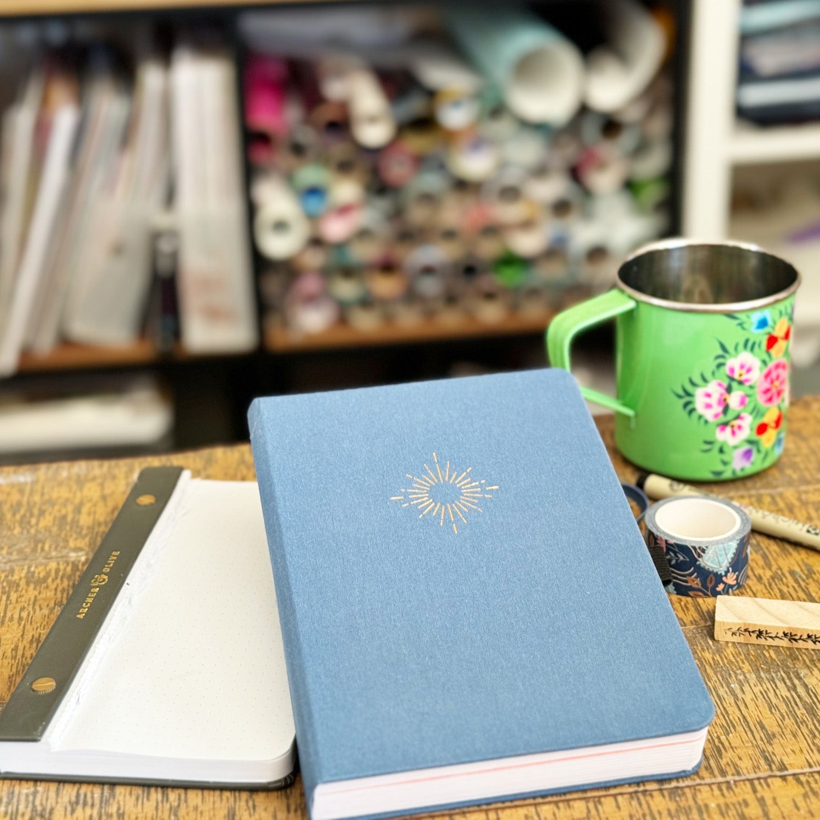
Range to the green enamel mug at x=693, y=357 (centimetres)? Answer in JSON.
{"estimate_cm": 74.1}
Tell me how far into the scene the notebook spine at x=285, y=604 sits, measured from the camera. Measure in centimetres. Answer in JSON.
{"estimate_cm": 61.9}
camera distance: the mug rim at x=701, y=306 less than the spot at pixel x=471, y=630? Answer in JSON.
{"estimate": false}
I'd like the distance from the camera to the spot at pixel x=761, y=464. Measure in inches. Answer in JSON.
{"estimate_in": 30.5}
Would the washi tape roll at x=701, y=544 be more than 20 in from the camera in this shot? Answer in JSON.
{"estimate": true}
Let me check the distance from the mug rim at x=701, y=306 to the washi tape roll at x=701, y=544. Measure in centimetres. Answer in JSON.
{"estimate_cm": 11.6}
